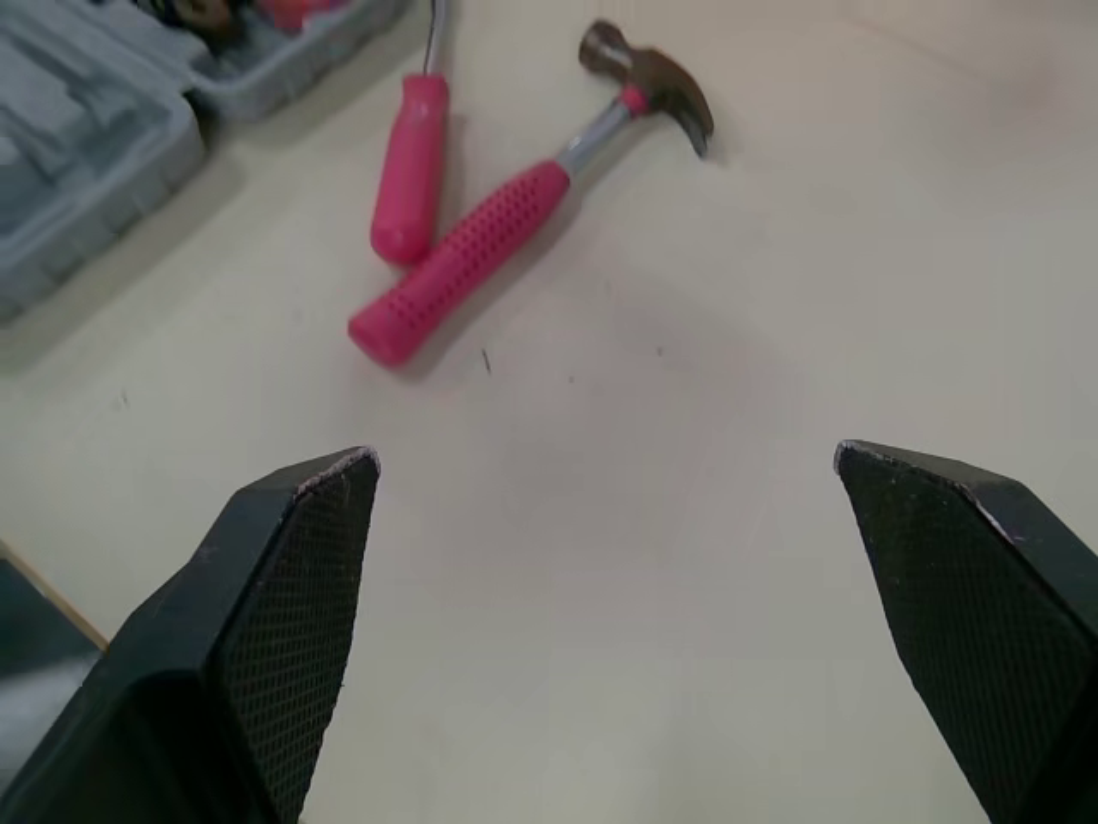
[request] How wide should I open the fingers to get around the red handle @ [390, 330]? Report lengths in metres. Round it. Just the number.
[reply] 0.02
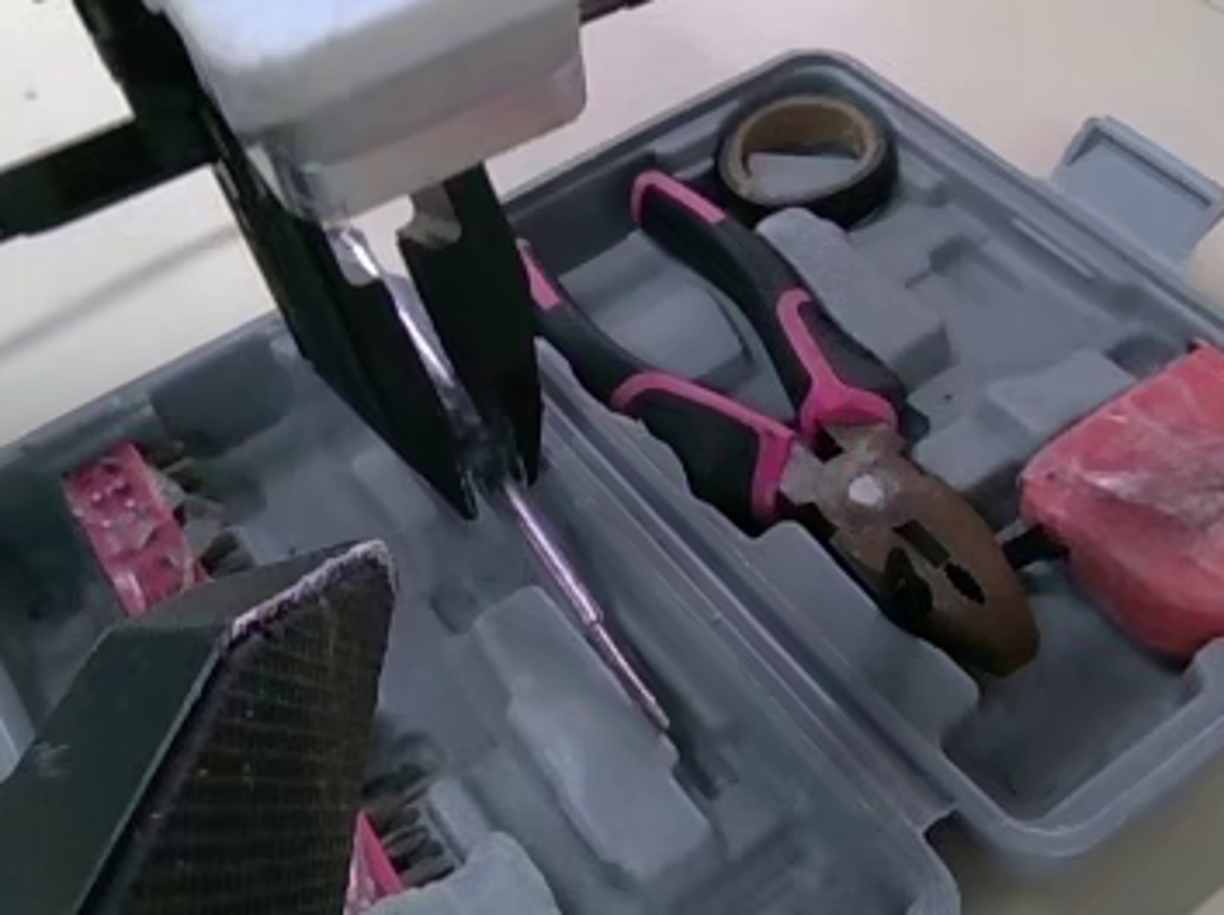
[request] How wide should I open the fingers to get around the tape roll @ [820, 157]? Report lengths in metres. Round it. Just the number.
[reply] 0.04
